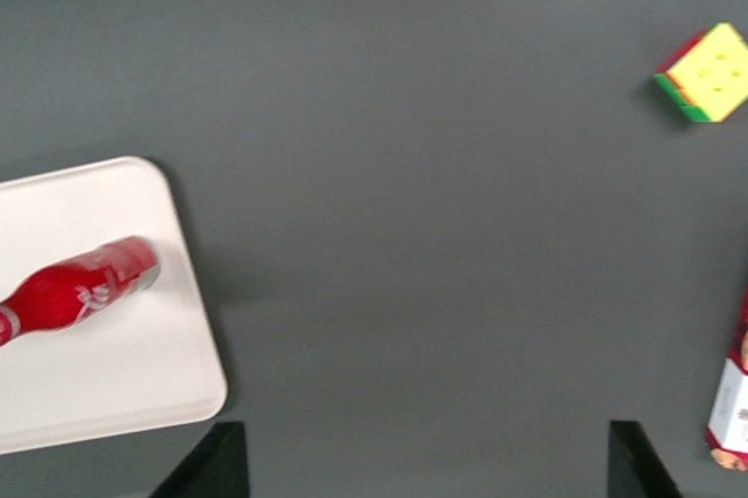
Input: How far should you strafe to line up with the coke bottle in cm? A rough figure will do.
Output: left 30 cm
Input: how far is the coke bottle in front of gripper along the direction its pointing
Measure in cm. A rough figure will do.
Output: approximately 31 cm
